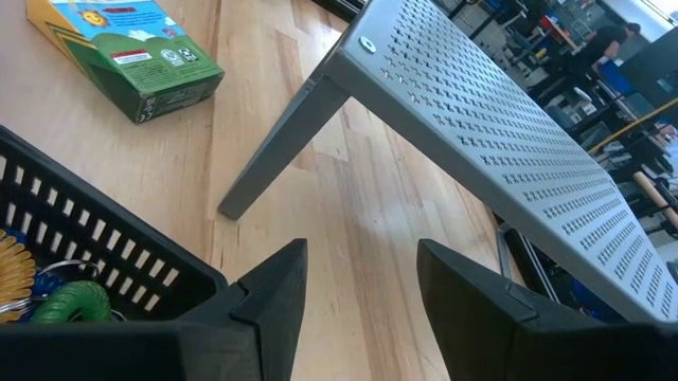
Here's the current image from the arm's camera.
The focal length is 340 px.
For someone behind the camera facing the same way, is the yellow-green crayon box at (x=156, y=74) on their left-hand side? yes
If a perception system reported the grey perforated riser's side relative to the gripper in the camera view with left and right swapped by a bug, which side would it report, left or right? left
